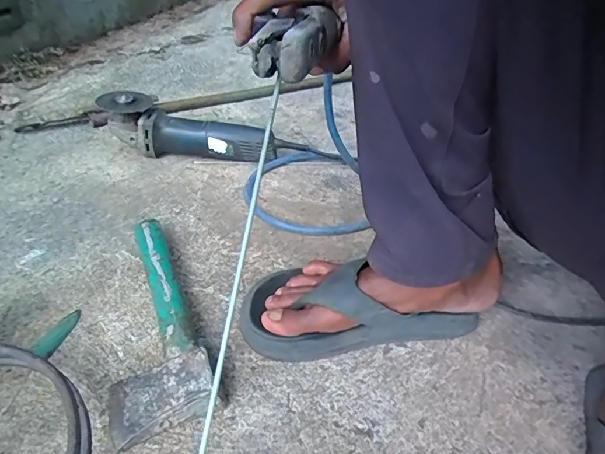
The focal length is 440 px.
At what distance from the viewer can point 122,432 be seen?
13.65 inches

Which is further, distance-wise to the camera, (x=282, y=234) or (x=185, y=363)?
(x=282, y=234)

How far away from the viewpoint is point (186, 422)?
14.38 inches

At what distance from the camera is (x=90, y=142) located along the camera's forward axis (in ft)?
2.499

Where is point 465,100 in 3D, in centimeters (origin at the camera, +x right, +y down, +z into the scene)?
(11.3, -8.8, 31.6)

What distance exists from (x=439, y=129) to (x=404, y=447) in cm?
25.7

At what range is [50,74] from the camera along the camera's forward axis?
1000mm

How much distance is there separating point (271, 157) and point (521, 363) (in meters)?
0.452

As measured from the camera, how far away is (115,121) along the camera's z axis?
68.1 centimetres

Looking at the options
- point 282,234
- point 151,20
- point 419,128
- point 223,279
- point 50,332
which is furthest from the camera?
point 151,20

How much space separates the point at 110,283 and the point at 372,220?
0.310m

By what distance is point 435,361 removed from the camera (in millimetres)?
443

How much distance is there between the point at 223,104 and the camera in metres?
0.930

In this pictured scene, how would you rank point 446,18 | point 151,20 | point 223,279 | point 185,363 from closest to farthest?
point 446,18
point 185,363
point 223,279
point 151,20

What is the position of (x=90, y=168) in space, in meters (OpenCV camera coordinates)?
(-0.340, -0.094, 0.687)

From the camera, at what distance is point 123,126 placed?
0.682m

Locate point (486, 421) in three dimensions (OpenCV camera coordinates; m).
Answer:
(0.160, 0.169, 0.399)

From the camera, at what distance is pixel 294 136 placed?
846mm

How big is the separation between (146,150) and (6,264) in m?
0.285

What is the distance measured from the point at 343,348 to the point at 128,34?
128.3 centimetres

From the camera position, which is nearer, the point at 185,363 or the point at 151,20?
the point at 185,363

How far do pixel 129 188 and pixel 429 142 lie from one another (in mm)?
472

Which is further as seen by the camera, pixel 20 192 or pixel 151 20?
pixel 151 20
